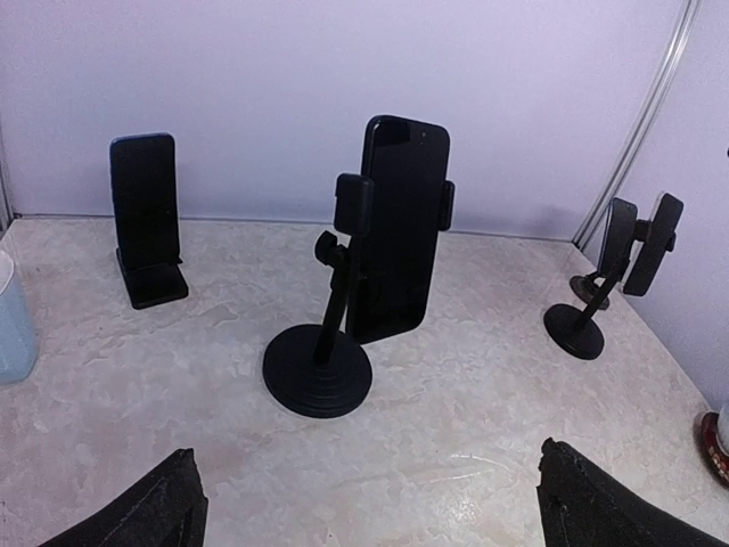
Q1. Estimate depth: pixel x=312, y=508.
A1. 29.0cm

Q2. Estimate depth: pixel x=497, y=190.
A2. 73.6cm

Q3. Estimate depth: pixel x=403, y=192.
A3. 24.5cm

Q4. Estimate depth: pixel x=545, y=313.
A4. 60.0cm

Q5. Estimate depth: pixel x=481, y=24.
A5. 51.4cm

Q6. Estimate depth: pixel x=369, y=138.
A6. 22.0cm

